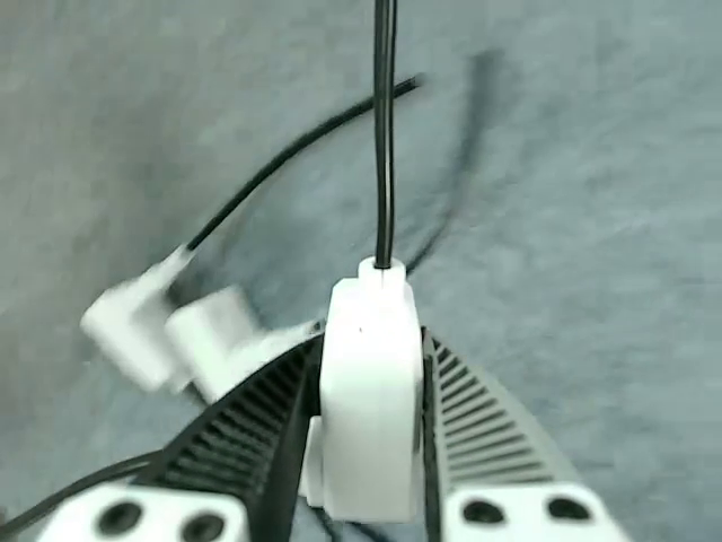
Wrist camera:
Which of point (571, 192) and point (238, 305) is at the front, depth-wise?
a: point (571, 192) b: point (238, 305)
a
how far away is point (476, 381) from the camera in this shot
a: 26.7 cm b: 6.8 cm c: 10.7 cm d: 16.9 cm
c
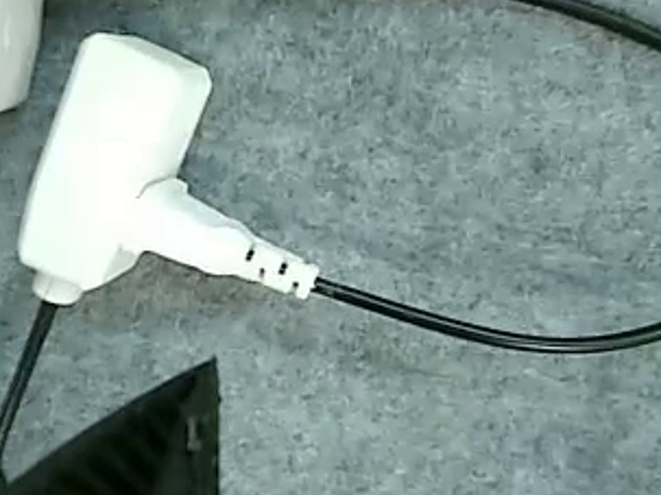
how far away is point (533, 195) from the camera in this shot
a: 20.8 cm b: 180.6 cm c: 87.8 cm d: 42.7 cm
a
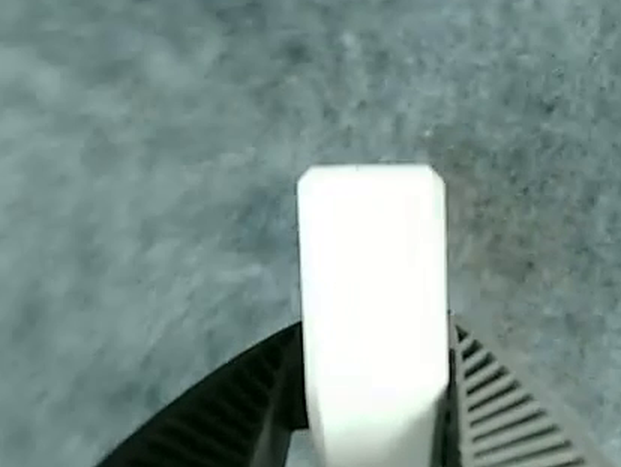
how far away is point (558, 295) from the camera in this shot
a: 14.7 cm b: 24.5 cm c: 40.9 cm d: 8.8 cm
a
